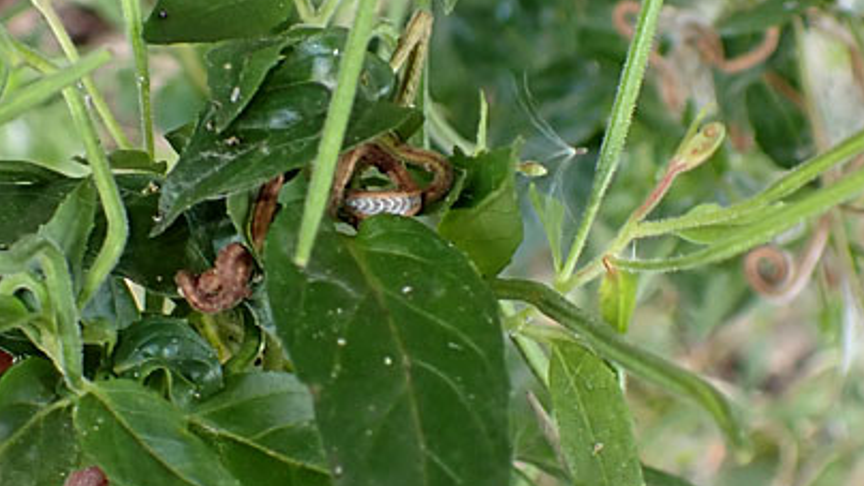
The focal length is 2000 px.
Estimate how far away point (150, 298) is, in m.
0.163
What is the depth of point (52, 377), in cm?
14.8
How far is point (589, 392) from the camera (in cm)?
15.1
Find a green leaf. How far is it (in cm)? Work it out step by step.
Position in the image: (264, 146)
Endpoints: (161, 185), (405, 105)
Size in pixels = √((405 − 161)² + (185 − 105)²) = 257 px
Actual size ≈ 1.9 cm
Depth = focal length × actual size ÷ size in pixels = 2000 × 1.9 ÷ 257 = 14.8 cm
